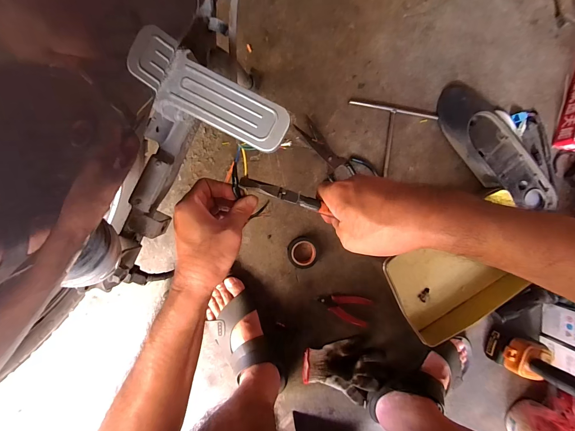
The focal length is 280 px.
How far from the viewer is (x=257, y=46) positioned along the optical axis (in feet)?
1.814

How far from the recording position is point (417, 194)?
0.743 feet

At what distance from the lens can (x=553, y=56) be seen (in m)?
0.657

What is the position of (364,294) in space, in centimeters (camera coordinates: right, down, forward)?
(16.6, 17.2, 61.5)

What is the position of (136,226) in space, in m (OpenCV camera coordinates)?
(-0.154, 0.011, 0.288)

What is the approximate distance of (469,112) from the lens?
582 mm

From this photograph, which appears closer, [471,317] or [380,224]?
[380,224]

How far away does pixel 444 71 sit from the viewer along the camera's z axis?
1.983 feet

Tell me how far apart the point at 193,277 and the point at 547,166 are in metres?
0.814

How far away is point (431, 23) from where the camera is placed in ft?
1.980

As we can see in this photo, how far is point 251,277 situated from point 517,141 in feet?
2.064

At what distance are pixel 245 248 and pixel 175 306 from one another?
297 millimetres

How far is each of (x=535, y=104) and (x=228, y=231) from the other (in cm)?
77.9

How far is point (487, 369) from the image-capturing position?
2.195ft

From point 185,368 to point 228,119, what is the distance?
10.02 inches

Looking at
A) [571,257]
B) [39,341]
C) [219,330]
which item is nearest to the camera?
[571,257]

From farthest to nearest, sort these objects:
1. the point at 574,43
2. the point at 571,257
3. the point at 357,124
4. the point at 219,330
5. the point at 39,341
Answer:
1. the point at 574,43
2. the point at 357,124
3. the point at 219,330
4. the point at 39,341
5. the point at 571,257

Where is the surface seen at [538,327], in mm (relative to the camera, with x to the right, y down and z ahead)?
(604, 271, 682)

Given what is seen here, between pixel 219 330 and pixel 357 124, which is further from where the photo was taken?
pixel 357 124

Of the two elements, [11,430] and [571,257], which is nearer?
[571,257]

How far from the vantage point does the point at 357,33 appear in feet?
1.887

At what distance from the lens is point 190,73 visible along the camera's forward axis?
0.224m

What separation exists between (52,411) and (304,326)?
56.3 centimetres
